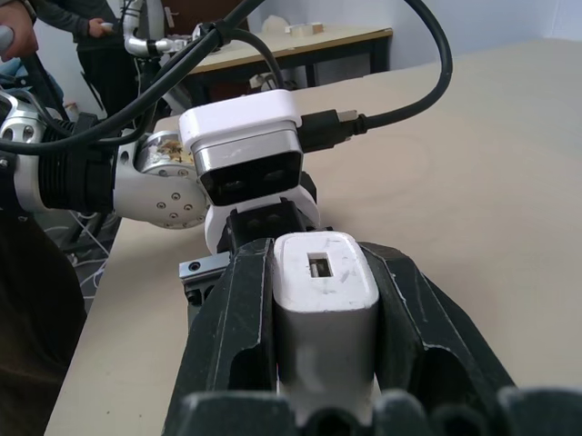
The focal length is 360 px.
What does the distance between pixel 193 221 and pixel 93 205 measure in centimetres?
6.3

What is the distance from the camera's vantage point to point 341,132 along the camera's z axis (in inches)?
7.08

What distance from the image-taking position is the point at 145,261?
0.272 m

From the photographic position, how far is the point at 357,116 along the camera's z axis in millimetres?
179

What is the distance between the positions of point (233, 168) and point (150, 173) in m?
0.107

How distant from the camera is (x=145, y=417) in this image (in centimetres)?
16.2

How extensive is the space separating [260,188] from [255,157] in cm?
2.9

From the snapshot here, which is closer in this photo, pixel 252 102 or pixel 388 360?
pixel 388 360

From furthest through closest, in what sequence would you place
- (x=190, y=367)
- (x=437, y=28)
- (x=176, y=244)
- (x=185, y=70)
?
(x=176, y=244) → (x=437, y=28) → (x=185, y=70) → (x=190, y=367)

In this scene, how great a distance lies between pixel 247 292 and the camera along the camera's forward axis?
68 millimetres

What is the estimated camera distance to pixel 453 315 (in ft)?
0.210

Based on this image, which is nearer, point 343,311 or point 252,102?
point 343,311

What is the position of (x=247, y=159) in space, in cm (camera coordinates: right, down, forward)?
(-1.5, -2.2, 14.0)

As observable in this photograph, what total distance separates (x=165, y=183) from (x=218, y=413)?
200 millimetres

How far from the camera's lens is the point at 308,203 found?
0.196m

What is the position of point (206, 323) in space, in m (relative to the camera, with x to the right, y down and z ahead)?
(-0.014, 0.019, 0.062)

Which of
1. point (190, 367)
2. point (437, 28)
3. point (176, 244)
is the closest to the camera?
point (190, 367)

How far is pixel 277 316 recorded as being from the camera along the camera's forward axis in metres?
0.071

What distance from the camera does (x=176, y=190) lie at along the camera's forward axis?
23.1 cm

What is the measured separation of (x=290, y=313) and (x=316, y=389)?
2.1cm

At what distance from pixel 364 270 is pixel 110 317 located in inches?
7.88

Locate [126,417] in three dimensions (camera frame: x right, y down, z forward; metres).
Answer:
(-0.073, 0.093, 0.164)

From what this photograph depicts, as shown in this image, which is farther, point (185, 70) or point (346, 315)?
point (185, 70)
